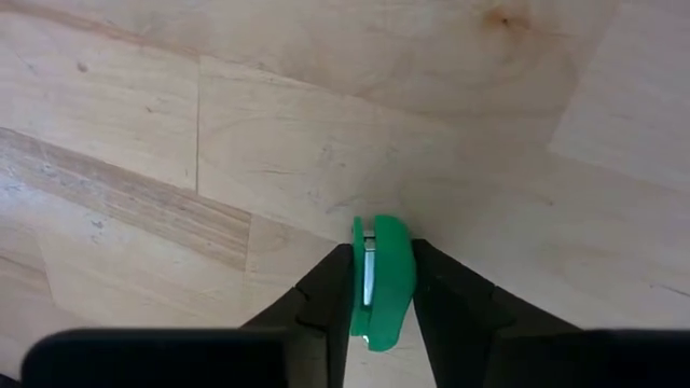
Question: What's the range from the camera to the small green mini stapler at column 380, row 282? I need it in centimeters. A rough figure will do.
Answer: 9cm

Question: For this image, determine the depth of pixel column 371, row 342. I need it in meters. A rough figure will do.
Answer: 0.10m

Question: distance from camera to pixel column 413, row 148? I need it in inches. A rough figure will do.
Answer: 4in

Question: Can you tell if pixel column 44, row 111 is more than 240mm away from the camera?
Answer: no

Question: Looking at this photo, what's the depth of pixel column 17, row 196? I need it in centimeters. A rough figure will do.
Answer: 14cm

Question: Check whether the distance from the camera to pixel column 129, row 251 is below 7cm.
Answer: no

